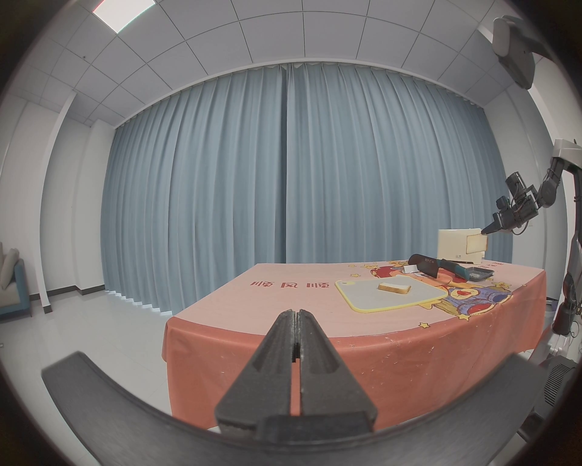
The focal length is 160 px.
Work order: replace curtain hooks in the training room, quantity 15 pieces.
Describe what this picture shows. A wide-angle view from a gripper shows a table with a pinkish-red cloth holding a flat board and several other items, with blue-grey curtains behind it and a robot arm on the right.
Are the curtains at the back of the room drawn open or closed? The curtains are drawn closed.
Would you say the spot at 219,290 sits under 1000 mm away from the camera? Yes
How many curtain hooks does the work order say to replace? The work order says to replace 15 curtain hooks.
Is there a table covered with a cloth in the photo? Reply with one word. Yes
